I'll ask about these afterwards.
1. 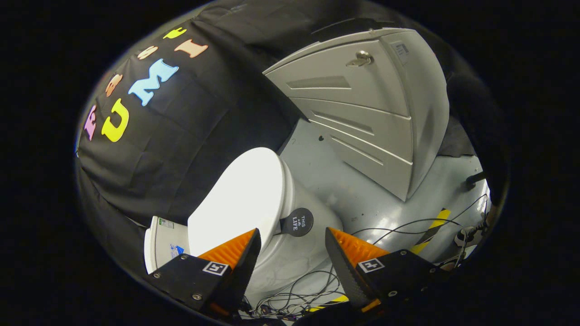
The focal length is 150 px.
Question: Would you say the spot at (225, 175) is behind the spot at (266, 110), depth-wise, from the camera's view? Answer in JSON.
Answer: {"answer": false}

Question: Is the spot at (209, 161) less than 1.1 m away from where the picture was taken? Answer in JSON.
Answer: {"answer": true}

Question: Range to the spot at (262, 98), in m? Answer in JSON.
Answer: {"answer_m": 0.961}

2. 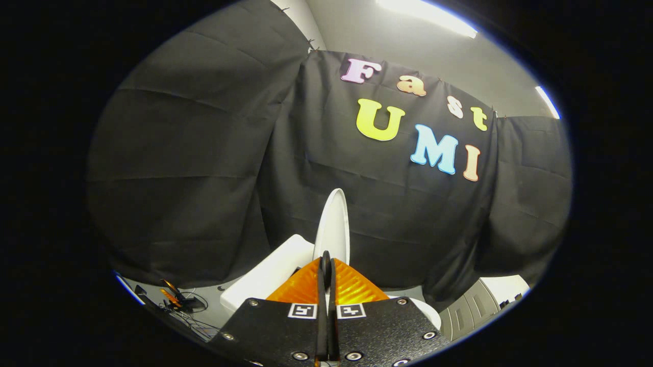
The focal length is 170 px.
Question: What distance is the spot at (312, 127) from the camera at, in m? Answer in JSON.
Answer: {"answer_m": 0.988}

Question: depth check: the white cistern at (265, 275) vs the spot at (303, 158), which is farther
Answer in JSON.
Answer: {"answer": "spot at (303, 158)"}

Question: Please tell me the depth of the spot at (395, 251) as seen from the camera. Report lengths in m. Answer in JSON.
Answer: {"answer_m": 1.011}

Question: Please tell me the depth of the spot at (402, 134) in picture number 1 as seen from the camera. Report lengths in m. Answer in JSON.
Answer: {"answer_m": 0.173}

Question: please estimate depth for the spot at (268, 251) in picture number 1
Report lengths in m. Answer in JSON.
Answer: {"answer_m": 0.199}

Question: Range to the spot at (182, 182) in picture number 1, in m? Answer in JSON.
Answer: {"answer_m": 0.791}

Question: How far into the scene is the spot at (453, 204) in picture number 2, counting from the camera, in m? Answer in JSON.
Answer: {"answer_m": 0.970}

